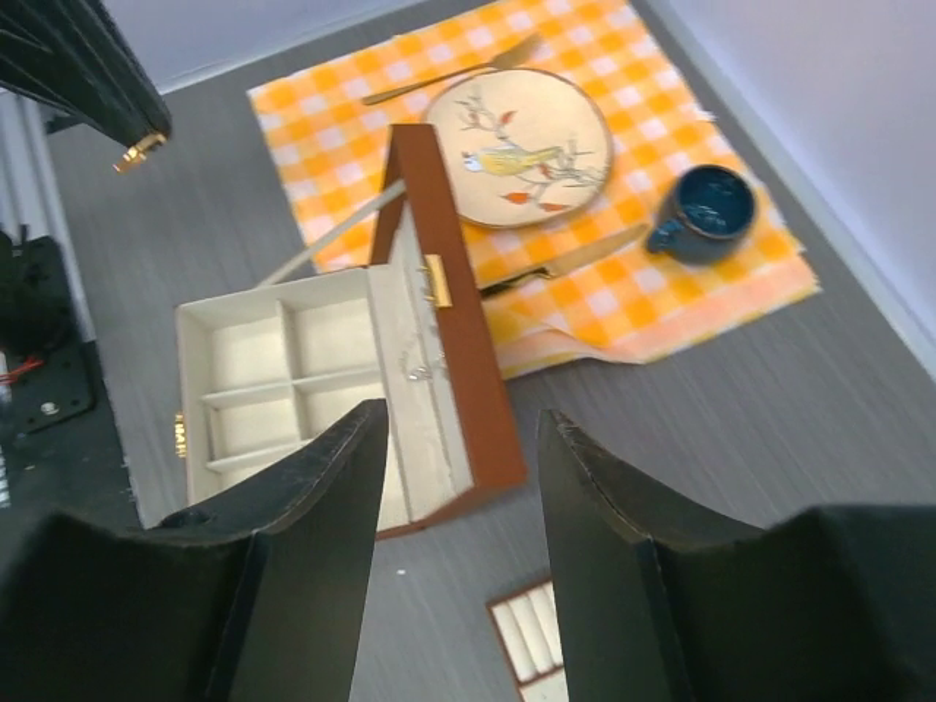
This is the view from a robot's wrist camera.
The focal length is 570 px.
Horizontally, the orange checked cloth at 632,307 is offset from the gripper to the right.
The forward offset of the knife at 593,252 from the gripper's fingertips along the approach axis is 14 inches.
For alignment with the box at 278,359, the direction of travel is left.
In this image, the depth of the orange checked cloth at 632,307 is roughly 21 inches.
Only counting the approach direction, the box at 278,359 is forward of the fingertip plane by 10 inches.
